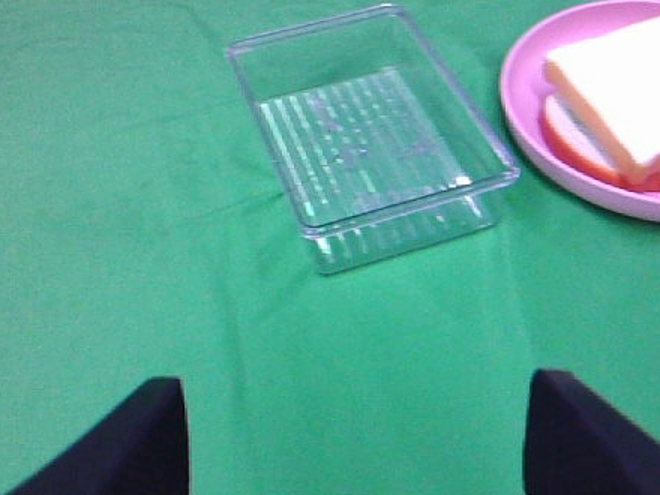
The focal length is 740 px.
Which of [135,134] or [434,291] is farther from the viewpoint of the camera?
[135,134]

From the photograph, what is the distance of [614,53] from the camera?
1.585 feet

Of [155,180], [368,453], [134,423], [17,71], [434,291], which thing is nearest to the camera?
[134,423]

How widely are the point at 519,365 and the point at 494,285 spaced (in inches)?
2.10

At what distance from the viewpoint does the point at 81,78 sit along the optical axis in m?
0.582

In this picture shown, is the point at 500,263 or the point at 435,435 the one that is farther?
the point at 500,263

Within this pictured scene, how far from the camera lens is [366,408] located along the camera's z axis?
1.277ft

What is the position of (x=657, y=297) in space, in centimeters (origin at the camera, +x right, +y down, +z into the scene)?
(18.7, 2.9, 42.0)

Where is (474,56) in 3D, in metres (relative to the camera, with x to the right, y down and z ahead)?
(0.112, -0.149, 0.569)

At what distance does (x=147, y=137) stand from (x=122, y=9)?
0.559 ft

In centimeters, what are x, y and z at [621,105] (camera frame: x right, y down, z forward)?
(18.3, -8.9, 45.8)

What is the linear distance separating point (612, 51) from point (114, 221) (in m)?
0.345

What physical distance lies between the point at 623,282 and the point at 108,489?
0.393 metres

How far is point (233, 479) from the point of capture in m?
0.371

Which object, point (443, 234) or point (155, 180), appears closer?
point (443, 234)

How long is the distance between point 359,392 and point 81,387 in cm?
15.1

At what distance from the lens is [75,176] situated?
0.515 meters

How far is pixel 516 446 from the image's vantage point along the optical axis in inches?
14.62

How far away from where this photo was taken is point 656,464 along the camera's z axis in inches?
3.45

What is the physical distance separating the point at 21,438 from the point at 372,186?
0.829ft

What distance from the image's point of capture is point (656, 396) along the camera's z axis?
1.255 ft

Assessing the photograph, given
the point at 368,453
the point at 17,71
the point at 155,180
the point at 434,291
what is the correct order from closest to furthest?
1. the point at 368,453
2. the point at 434,291
3. the point at 155,180
4. the point at 17,71

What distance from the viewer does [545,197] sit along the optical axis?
473mm
